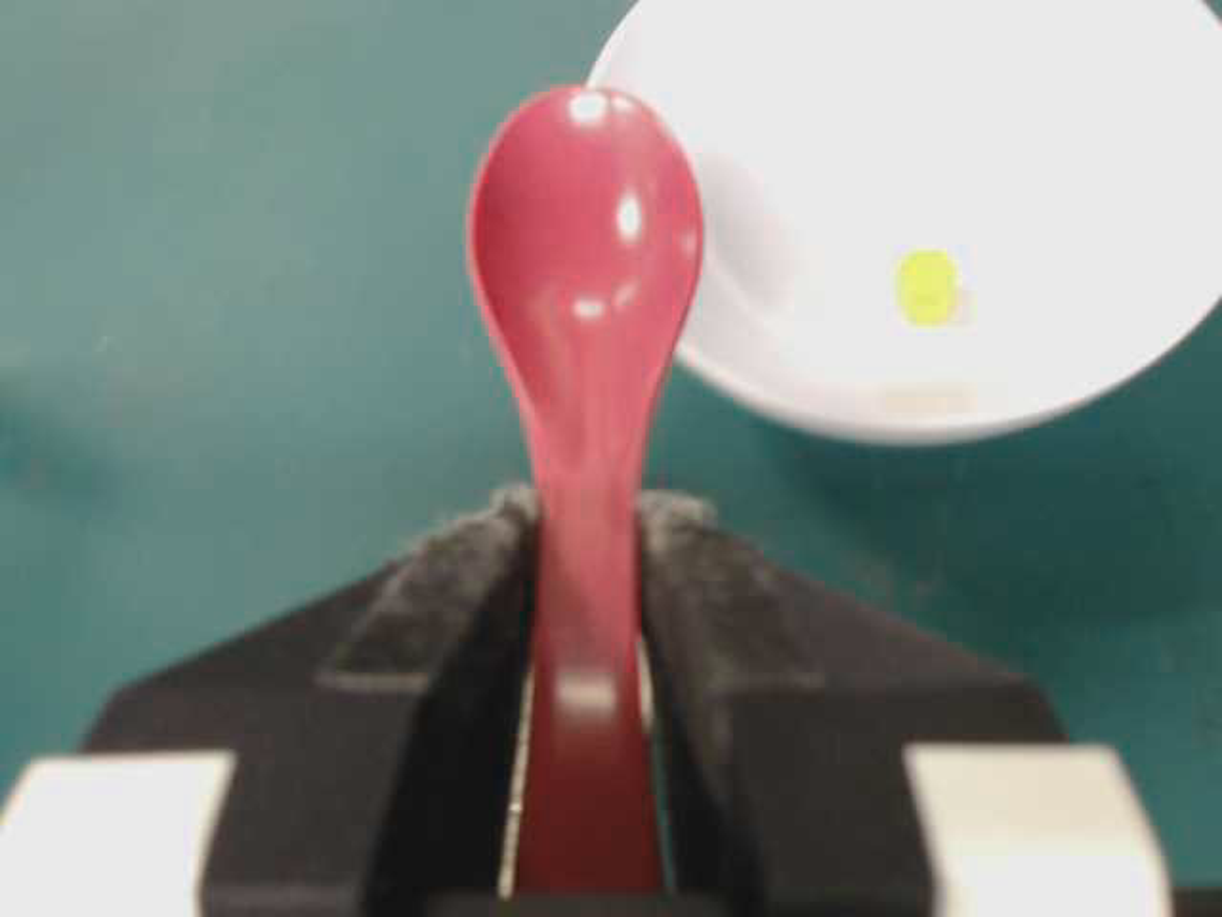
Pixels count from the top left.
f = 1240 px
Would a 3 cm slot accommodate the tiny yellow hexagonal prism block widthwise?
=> yes
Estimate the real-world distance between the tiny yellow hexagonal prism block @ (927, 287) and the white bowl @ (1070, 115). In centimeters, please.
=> 7
